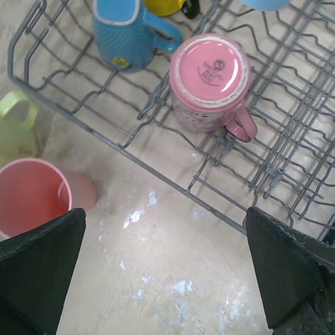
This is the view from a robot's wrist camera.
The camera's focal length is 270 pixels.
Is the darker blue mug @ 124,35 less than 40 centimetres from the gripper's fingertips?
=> Yes
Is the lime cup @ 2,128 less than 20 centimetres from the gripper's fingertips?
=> No
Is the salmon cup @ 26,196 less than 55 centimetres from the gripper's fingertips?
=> Yes
